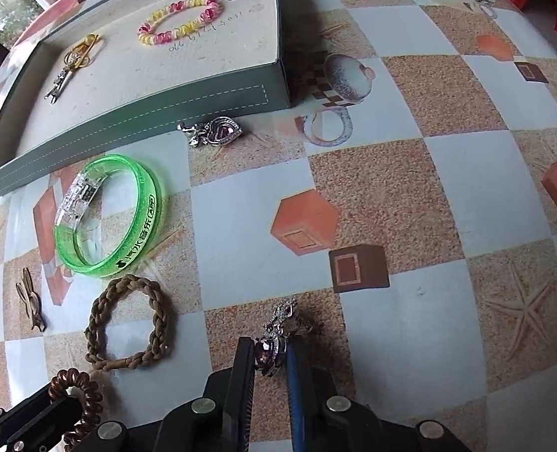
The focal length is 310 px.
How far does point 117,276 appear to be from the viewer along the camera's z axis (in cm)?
15.3

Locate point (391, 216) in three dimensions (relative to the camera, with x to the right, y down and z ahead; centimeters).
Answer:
(5.3, -0.6, 13.7)

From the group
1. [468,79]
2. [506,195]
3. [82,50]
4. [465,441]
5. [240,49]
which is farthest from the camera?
[82,50]

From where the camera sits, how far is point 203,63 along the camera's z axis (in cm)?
18.8

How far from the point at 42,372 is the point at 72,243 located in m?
0.095

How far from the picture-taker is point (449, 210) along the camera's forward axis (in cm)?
13.3

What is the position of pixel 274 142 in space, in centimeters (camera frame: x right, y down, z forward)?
(-0.2, -4.5, 16.0)

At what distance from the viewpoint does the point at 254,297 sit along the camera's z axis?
137 millimetres

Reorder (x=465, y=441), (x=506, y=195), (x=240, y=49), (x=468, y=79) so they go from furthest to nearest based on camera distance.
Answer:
(x=240, y=49) → (x=468, y=79) → (x=506, y=195) → (x=465, y=441)

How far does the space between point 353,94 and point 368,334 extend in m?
0.129

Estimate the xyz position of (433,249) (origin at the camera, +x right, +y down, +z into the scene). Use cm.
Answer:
(7.2, 0.9, 12.9)

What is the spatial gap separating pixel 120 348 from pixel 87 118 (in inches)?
6.98

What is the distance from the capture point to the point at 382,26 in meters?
0.179

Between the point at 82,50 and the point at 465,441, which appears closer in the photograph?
the point at 465,441

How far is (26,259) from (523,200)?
0.331 metres

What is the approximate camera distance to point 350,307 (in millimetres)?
128

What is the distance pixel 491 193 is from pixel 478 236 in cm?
2.7

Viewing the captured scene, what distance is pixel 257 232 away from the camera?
0.146 metres

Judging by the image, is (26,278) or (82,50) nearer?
(26,278)

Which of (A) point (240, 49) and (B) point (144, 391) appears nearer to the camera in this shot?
(B) point (144, 391)

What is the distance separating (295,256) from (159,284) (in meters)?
0.071

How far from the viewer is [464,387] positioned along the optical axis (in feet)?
0.348

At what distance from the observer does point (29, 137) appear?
8.64 inches
